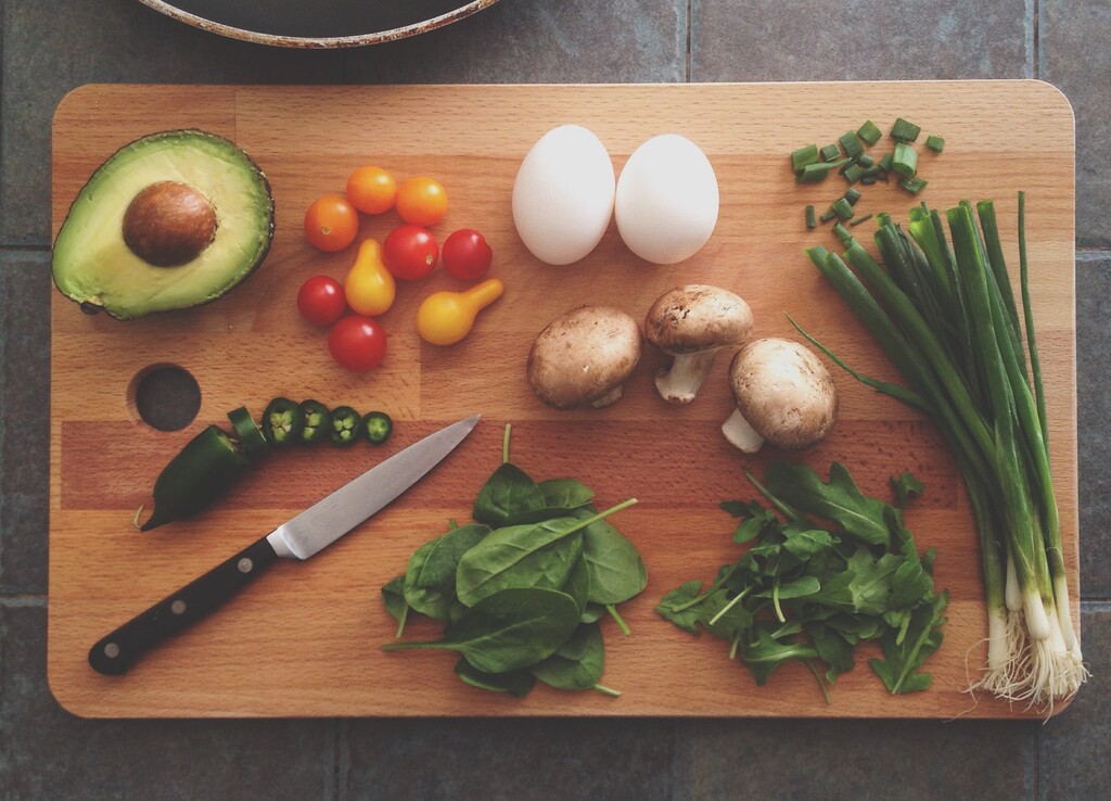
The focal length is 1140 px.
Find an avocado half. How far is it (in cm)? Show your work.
Pixel: (165, 227)
Endpoints: (55, 282), (265, 176)
Size in the image = √((265 - 55)² + (282 - 176)²) = 235 px
Physical size ≈ 9.5 cm
Depth = focal length × physical size / size in the image = 1140 × 9.5 / 235 = 46.1 cm
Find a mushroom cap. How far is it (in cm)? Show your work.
Pixel: (584, 356)
Endpoints: (534, 389), (636, 321)
Size in the image = √((636 - 534)² + (389 - 321)²) = 123 px
Physical size ≈ 5.1 cm
Depth = focal length × physical size / size in the image = 1140 × 5.1 / 123 = 47.3 cm
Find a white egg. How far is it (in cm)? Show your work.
Pixel: (563, 194)
Endpoints: (552, 264), (575, 126)
Size in the image = √((575 - 552)² + (264 - 126)²) = 140 px
Physical size ≈ 5.7 cm
Depth = focal length × physical size / size in the image = 1140 × 5.7 / 140 = 46.4 cm
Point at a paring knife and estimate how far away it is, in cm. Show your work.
Pixel: (276, 548)
Endpoints: (92, 664), (475, 424)
Size in the image = √((475 - 92)² + (664 - 424)²) = 452 px
Physical size ≈ 19.6 cm
Depth = focal length × physical size / size in the image = 1140 × 19.6 / 452 = 49.4 cm
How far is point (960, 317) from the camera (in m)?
0.487
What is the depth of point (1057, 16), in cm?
53.2
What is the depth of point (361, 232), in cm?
50.6
